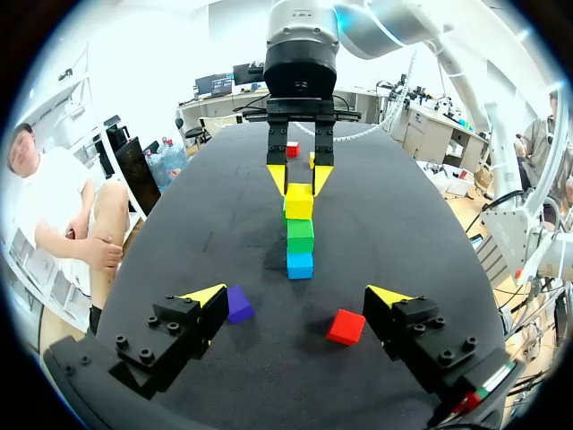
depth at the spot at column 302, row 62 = 0.113 m
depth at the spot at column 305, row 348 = 0.173 m
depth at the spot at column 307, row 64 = 0.116 m
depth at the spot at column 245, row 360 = 0.160 m
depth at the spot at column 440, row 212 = 0.318 m
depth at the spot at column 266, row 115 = 0.194 m
